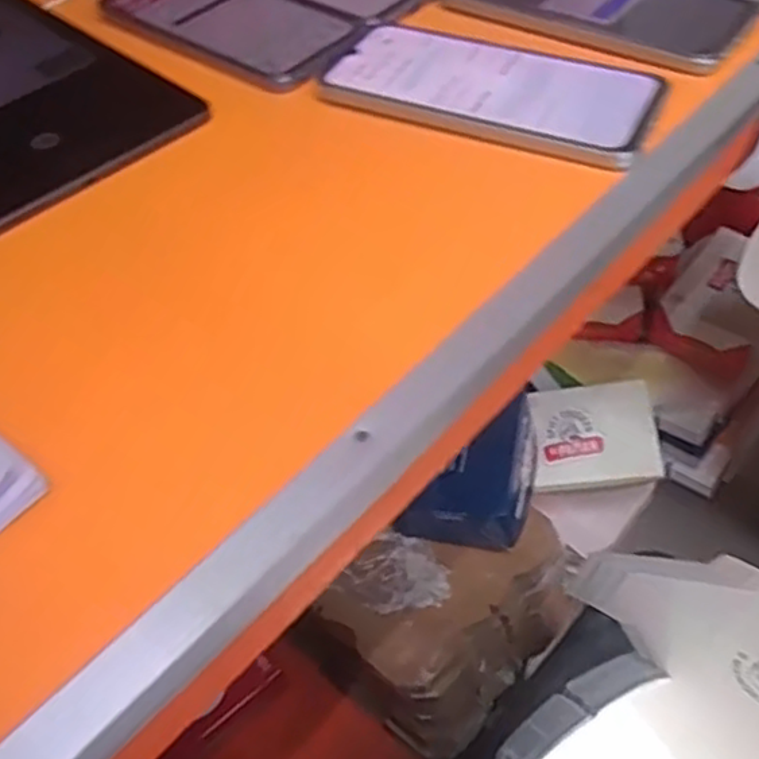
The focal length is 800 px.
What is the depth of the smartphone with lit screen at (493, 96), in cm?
41.9
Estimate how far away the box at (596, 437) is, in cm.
89.6
